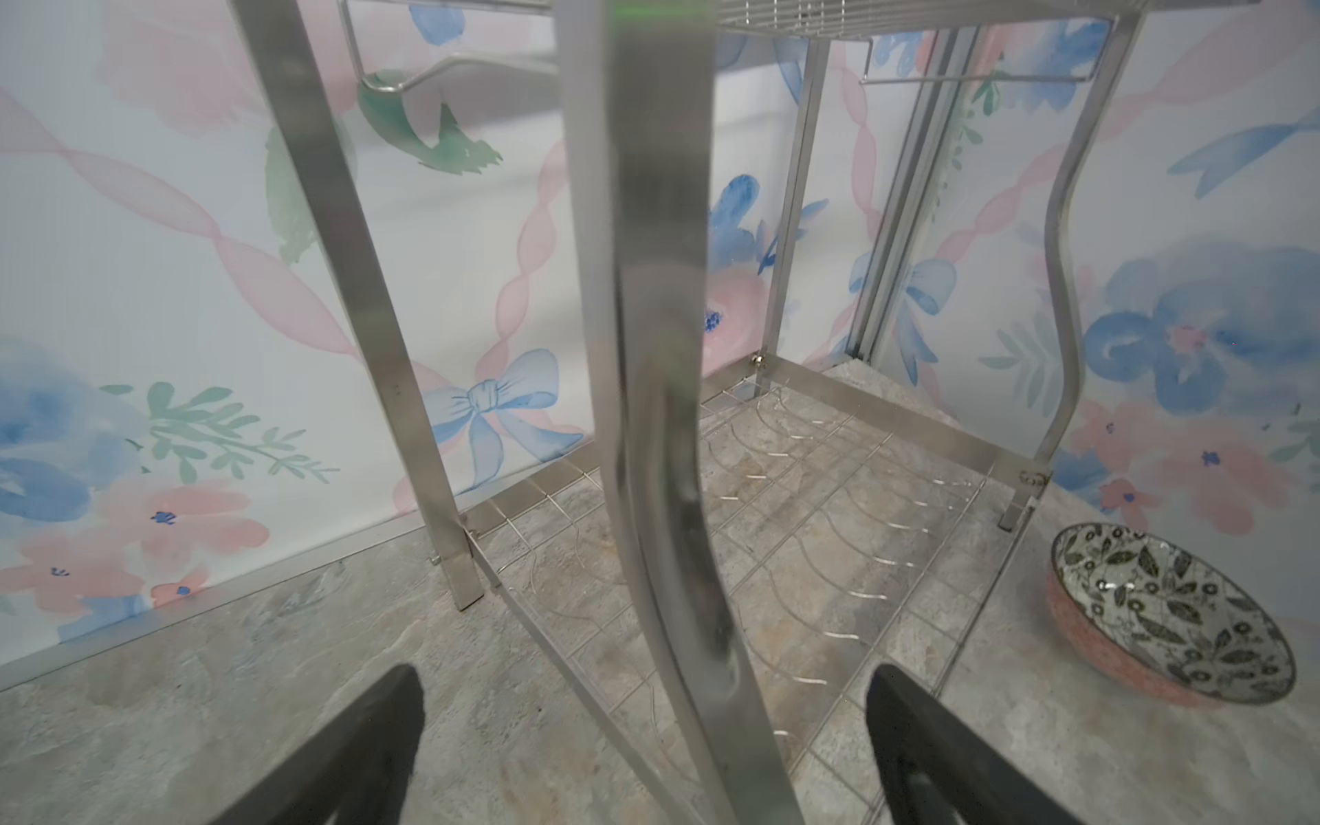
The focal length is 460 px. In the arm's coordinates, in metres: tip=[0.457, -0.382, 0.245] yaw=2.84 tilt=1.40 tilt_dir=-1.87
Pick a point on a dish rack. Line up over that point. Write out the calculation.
Dish rack: pixel (630, 571)
Where the gripper would land: (645, 690)
Offset right in the image ~ -0.003 m
Offset up in the image ~ 0.010 m
Image right, in the arm's axes = (cos(yaw), sin(yaw)) = (cos(2.84), sin(2.84)) = (-0.955, 0.297)
Image up, in the arm's axes = (-sin(yaw), cos(yaw)) = (-0.297, -0.955)
Move = offset right * image right + offset up * image up = -0.003 * (-0.955, 0.297) + 0.010 * (-0.297, -0.955) = (0.000, -0.010) m
Target = tip + move = (0.457, -0.382) + (0.000, -0.010) = (0.457, -0.392) m
Length of the move = sqrt(0.000**2 + (-0.010)**2) = 0.010 m
Already lined up (within 0.02 m)? 0.010 < 0.02, so yes
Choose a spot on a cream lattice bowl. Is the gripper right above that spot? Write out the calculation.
Cream lattice bowl: pixel (1152, 614)
Where the gripper would land: (645, 690)
Offset right in the image ~ 0.368 m
Offset up in the image ~ 0.143 m
Image right, in the arm's axes = (cos(yaw), sin(yaw)) = (cos(2.84), sin(2.84)) = (-0.955, 0.297)
Image up, in the arm's axes = (-sin(yaw), cos(yaw)) = (-0.297, -0.955)
Move = offset right * image right + offset up * image up = 0.368 * (-0.955, 0.297) + 0.143 * (-0.297, -0.955) = (-0.394, -0.027) m
Target = tip + move = (0.457, -0.382) + (-0.394, -0.027) = (0.063, -0.409) m
Length of the move = sqrt((-0.394)**2 + (-0.027)**2) = 0.395 m
Lined up (within 0.02 m)? 0.395 >= 0.02, so no
